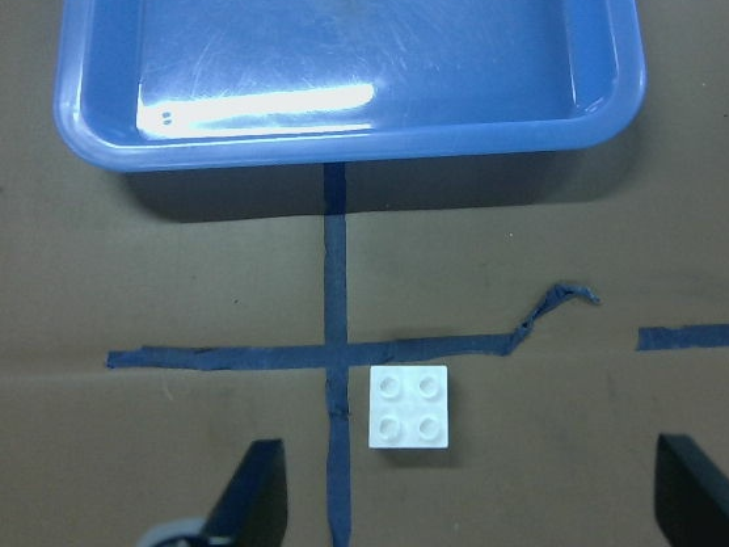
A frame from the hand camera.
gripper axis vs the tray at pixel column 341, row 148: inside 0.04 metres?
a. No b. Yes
a
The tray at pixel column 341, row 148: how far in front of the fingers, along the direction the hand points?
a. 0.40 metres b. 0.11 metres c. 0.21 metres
b
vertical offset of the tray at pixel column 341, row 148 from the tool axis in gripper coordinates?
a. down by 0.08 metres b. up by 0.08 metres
b
